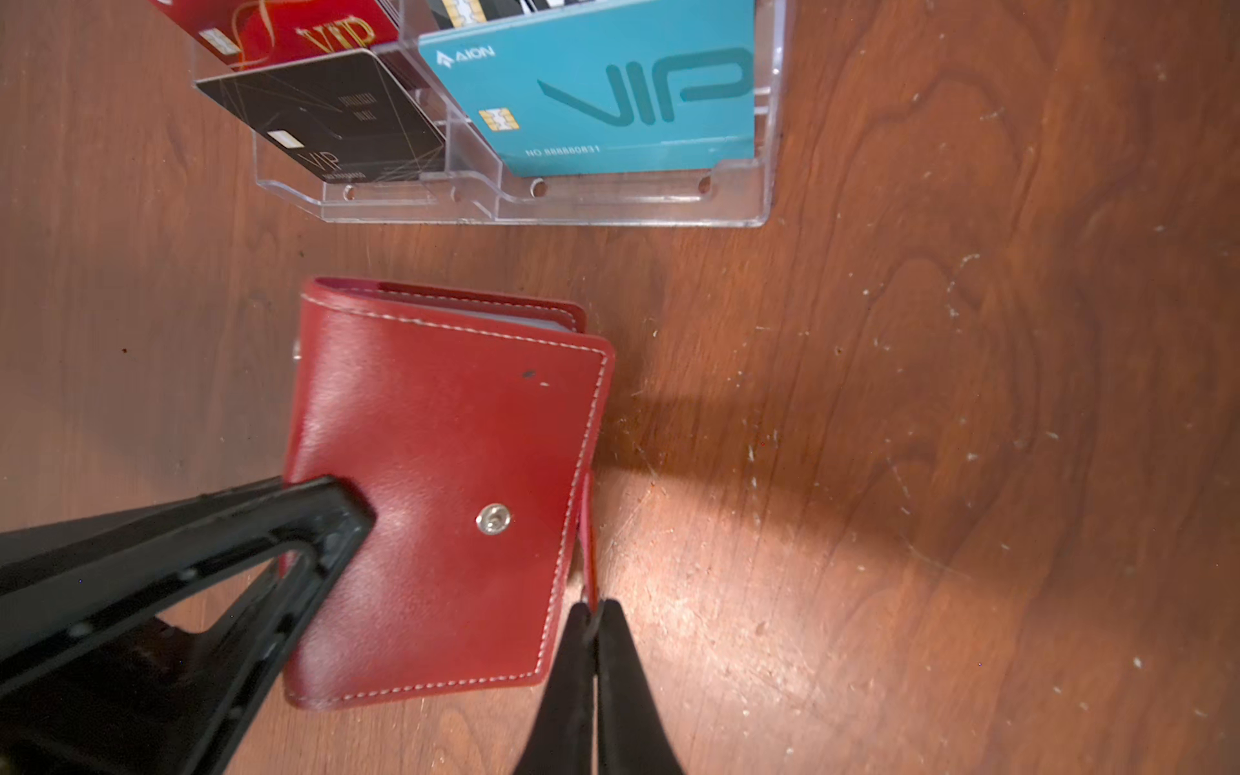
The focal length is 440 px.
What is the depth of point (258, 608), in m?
0.107
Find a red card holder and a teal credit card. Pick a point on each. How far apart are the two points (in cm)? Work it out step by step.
Red card holder: pixel (449, 396), depth ≈ 10.5 cm
Teal credit card: pixel (604, 84), depth ≈ 11.5 cm
Gap in the image plane ≈ 8.6 cm
Depth gap = 11.5 − 10.5 = 1.0 cm
Total distance = √(gap in the image plane² + depth gap²) = √(8.6² + 1.0²) = 8.7 cm
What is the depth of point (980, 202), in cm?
11.6
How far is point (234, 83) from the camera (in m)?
0.149
